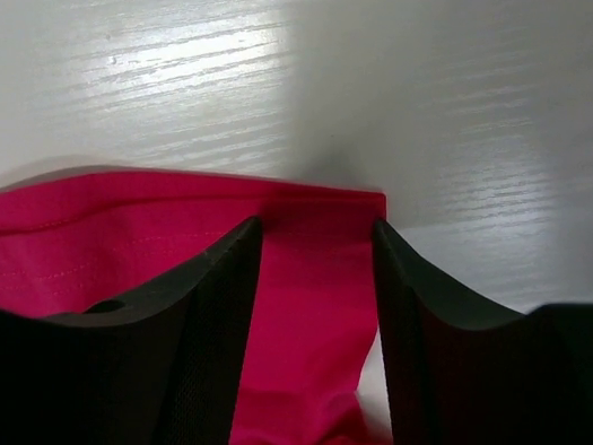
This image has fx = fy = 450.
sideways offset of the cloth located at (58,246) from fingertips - Left: 9.5 cm
